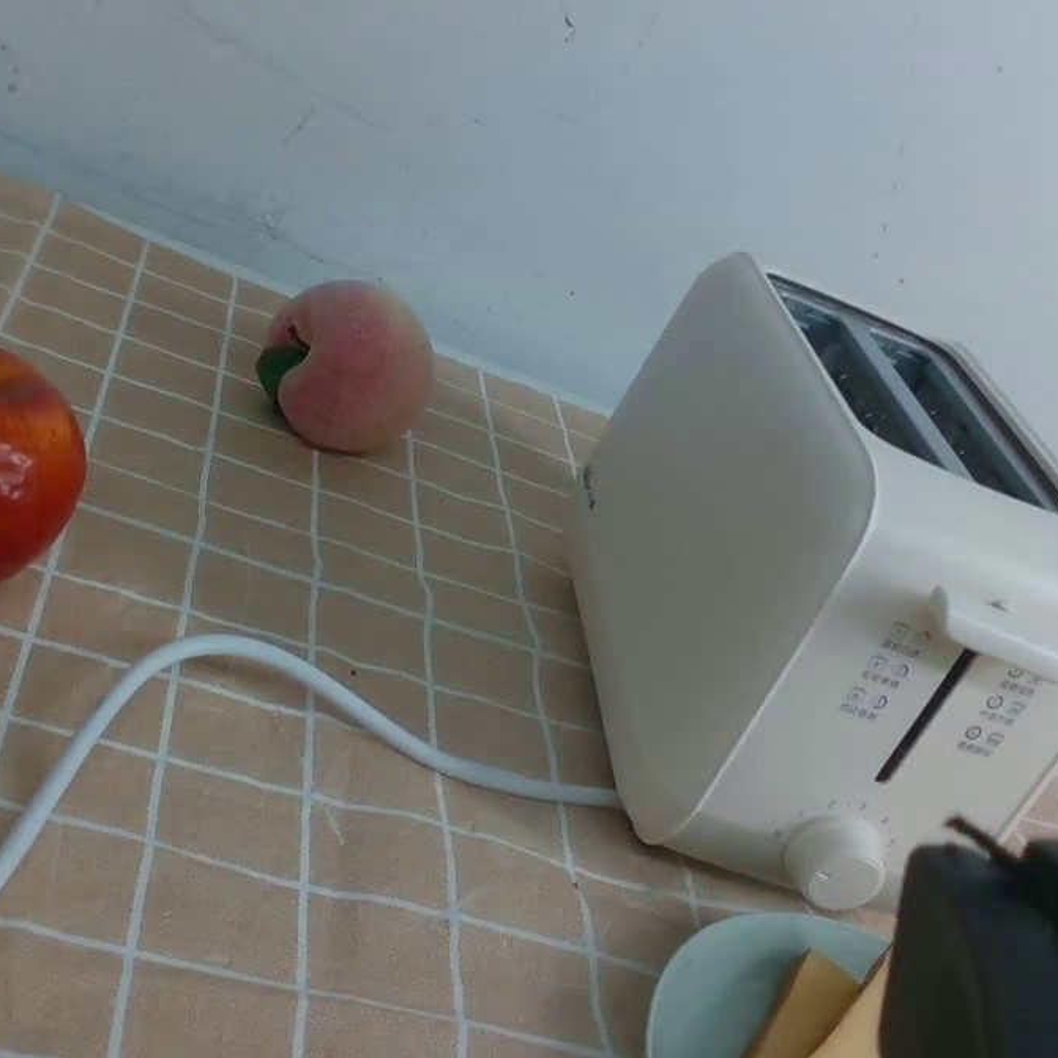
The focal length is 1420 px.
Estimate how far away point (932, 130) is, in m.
0.773
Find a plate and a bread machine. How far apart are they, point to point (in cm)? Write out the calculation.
Plate: pixel (713, 1000), depth ~ 44.3 cm
Bread machine: pixel (815, 631), depth ~ 41.8 cm
Gap in the image plane ~ 11.8 cm
Depth gap = 44.3 - 41.8 = 2.5 cm
Distance = sqrt(gap in the image plane**2 + depth gap**2) = sqrt(11.8**2 + 2.5**2) = 12.1 cm
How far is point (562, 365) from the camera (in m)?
0.833
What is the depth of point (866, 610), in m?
0.417
